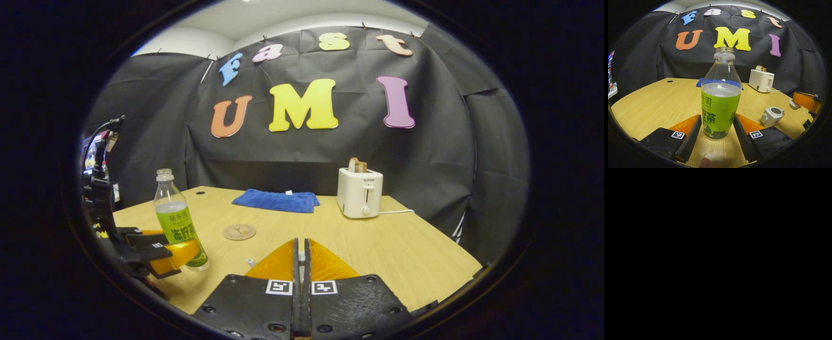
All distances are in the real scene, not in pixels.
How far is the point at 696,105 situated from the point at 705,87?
0.647 feet

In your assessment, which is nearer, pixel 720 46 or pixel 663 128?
pixel 663 128

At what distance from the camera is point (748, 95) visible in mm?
386

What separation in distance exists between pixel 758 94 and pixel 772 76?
0.565ft

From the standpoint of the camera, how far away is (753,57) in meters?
0.582

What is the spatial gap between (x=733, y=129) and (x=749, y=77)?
0.575 m

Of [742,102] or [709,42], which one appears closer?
[742,102]

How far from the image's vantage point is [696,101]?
0.289 meters

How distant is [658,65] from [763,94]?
1.009m

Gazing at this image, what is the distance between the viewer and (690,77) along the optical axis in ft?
2.161

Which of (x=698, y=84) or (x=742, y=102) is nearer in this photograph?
(x=742, y=102)

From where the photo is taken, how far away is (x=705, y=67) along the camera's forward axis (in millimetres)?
631

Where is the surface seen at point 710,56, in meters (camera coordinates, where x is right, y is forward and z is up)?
(-0.079, 0.603, 0.273)

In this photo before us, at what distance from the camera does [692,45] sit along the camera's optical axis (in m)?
0.578

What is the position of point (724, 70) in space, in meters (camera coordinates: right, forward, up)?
(0.006, 0.094, 0.020)

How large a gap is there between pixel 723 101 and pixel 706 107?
0.095ft

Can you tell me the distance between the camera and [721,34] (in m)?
0.547

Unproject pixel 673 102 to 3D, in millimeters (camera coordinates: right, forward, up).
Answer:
(-187, 247, -84)

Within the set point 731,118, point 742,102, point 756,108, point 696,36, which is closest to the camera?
point 731,118

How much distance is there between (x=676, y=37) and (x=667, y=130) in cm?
91.4

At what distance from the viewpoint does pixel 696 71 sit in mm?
640

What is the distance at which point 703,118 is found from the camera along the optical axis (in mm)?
111

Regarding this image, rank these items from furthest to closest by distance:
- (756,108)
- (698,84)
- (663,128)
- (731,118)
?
(698,84) > (756,108) > (731,118) > (663,128)
